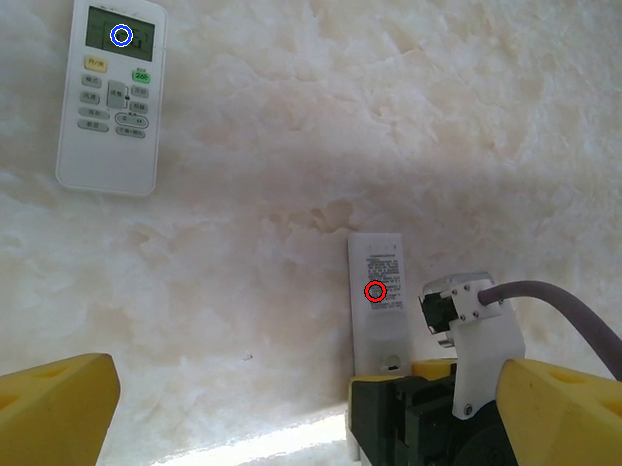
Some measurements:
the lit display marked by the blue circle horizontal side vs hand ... left
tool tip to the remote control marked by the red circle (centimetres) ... 21.5
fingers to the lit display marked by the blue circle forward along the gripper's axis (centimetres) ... 20.0
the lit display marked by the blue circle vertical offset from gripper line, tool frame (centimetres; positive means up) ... +8.1
